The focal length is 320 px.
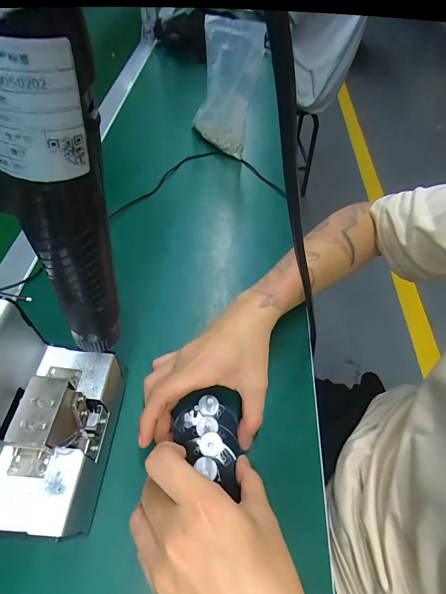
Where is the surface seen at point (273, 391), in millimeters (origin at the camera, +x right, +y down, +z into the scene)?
(54, 102, 338)

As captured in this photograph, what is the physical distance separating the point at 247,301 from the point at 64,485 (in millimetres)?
210

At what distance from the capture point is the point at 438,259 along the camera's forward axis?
0.333 metres

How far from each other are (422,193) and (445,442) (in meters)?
0.248

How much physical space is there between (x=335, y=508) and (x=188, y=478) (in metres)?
0.241

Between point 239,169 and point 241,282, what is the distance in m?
0.208

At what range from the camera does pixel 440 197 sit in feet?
1.064

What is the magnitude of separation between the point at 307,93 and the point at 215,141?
2.939 ft

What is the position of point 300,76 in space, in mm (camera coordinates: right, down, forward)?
(292, -830, 1194)

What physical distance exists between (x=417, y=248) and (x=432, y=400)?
0.154 metres

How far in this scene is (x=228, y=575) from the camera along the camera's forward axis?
0.171 meters

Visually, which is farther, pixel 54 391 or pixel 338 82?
pixel 338 82

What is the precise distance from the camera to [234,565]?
0.173 metres

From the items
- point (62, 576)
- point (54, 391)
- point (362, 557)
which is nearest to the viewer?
point (54, 391)

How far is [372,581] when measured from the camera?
0.307 meters

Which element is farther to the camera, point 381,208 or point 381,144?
point 381,144

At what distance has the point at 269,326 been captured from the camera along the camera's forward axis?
12.33 inches

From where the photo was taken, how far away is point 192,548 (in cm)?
17.7

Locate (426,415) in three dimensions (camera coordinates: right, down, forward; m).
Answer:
(0.194, 0.113, 0.301)

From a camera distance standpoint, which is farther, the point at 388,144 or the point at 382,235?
the point at 388,144

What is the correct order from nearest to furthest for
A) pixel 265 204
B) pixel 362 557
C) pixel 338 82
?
pixel 362 557, pixel 265 204, pixel 338 82

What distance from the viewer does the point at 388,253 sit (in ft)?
1.232

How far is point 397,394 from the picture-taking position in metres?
0.436
